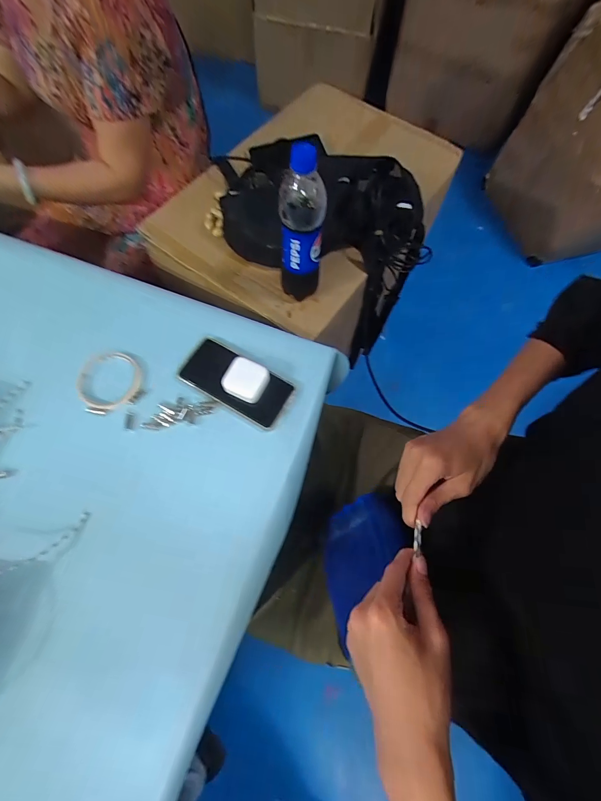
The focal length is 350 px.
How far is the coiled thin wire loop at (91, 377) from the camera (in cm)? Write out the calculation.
Opposite edges: (76, 383), (144, 382)
Real size across the line of sight: about 9.9 cm
Size in the image = sqrt((144 - 76)^2 + (383 - 382)^2) = 68 px
Depth = focal length * real size / size in the image = 350 * 9.9 / 68 = 51.0 cm
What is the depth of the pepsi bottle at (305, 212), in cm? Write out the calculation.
Opposite edges: (302, 141), (302, 300)
Real size across the line of sight: about 23.4 cm
Size in the image = 300 - 141 = 159 px
Depth = focal length * real size / size in the image = 350 * 23.4 / 159 = 51.5 cm
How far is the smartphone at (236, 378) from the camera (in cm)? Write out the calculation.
Opposite edges: (191, 354), (283, 409)
Real size across the line of sight: about 15.5 cm
Size in the image = sqrt((283 - 191)^2 + (409 - 354)^2) = 107 px
Depth = focal length * real size / size in the image = 350 * 15.5 / 107 = 50.7 cm
